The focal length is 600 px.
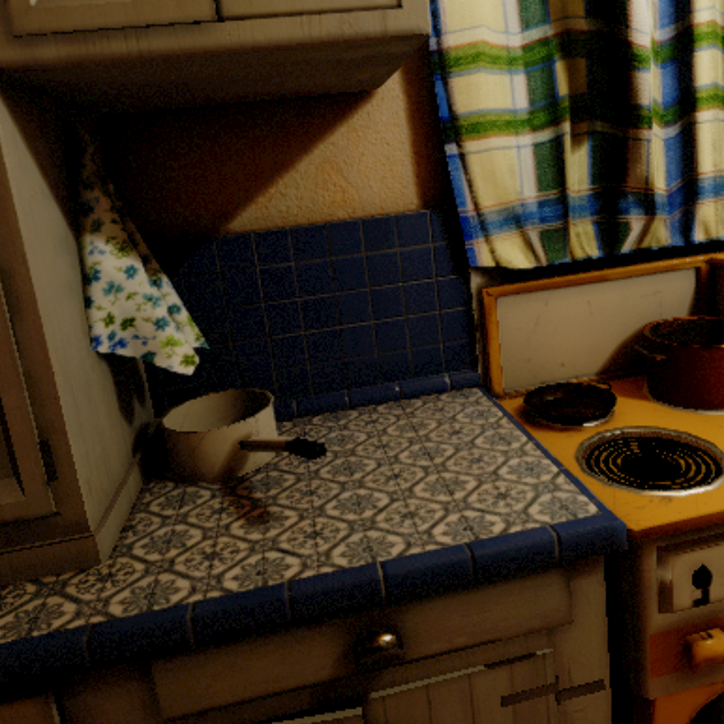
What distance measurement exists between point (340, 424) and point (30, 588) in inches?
25.4

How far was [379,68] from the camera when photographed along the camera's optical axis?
1049 mm

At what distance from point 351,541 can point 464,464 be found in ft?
0.93

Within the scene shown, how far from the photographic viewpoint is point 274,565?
921mm

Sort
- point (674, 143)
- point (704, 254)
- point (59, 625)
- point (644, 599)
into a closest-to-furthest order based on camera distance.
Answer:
point (59, 625) < point (644, 599) < point (674, 143) < point (704, 254)

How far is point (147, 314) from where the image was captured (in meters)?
1.12

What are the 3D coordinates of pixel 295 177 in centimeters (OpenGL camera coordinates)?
(-15, 43, -135)

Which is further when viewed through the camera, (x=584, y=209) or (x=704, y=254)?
(x=704, y=254)

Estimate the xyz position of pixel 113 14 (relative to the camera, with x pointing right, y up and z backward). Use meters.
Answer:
(-0.33, 0.47, -0.77)

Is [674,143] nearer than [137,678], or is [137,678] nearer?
[137,678]

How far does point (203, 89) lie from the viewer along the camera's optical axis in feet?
3.50

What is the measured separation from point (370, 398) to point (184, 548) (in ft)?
1.95

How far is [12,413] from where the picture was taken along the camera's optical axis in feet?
2.98

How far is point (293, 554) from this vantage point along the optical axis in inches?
37.0

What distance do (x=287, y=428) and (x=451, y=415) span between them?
1.22 ft

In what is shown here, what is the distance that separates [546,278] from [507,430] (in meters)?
0.43

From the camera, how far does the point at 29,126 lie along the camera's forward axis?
900 millimetres

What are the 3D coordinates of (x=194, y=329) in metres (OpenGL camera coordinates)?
(-0.33, 0.07, -1.22)

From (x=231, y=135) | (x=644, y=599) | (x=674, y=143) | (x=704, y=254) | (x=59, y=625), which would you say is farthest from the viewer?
(x=704, y=254)

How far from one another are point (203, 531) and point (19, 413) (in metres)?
0.34

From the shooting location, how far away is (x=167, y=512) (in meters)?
1.11

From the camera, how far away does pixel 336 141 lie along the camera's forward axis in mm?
1337

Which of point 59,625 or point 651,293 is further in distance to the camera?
point 651,293
